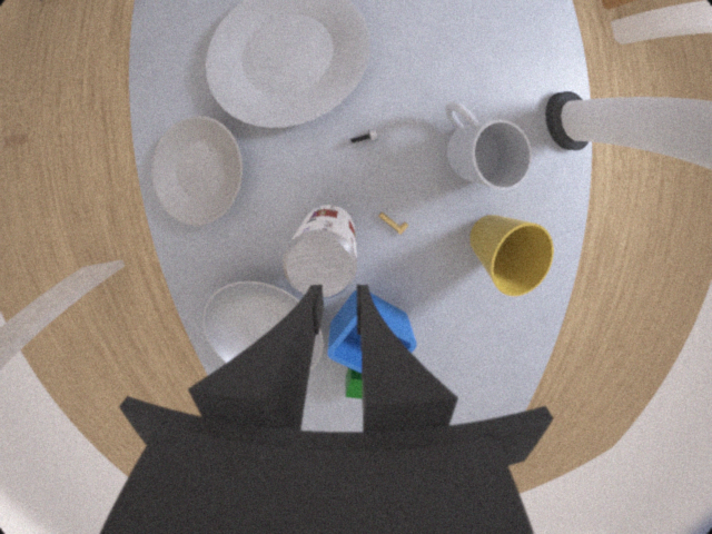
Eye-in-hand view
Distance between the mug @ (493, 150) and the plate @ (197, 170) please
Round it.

39cm

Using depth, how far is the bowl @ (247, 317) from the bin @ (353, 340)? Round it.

17cm

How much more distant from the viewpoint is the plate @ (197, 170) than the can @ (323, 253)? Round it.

7cm

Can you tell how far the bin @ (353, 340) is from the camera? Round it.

40cm

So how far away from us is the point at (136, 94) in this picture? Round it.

25cm

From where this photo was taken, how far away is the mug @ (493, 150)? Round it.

30cm

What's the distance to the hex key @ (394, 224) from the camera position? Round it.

34cm

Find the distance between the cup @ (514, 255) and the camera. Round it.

33cm

